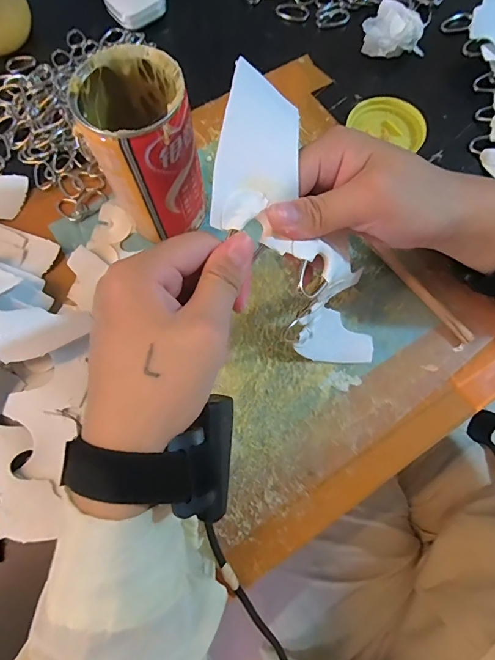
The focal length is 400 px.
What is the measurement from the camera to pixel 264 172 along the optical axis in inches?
7.79

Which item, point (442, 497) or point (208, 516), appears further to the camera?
point (442, 497)

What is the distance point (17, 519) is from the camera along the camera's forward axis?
26.3 centimetres

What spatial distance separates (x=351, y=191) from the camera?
19.3 cm

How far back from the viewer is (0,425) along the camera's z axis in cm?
27.8

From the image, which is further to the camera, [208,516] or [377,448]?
[377,448]

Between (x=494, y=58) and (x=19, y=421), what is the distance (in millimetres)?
482

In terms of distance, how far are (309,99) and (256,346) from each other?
23.8cm

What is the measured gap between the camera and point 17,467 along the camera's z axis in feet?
0.902

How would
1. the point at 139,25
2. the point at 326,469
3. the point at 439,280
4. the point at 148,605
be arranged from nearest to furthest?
the point at 148,605
the point at 326,469
the point at 439,280
the point at 139,25

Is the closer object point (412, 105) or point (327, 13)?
point (412, 105)

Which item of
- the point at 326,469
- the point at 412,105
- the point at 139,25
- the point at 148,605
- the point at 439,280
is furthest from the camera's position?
the point at 139,25

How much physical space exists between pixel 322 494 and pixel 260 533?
49mm

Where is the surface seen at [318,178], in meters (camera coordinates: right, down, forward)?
(0.037, -0.078, 0.205)

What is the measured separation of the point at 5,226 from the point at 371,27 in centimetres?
36.2

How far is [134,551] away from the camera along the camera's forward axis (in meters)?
0.176

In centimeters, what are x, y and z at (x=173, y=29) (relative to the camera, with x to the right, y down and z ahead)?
(-7.7, -31.3, 41.1)

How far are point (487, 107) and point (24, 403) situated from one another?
0.450 meters

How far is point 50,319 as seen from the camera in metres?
0.280

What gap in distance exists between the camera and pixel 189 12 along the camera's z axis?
41.3cm

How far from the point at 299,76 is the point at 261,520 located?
0.382 metres

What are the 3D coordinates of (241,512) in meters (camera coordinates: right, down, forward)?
(-0.004, 0.122, 0.265)

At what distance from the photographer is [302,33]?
15.35 inches
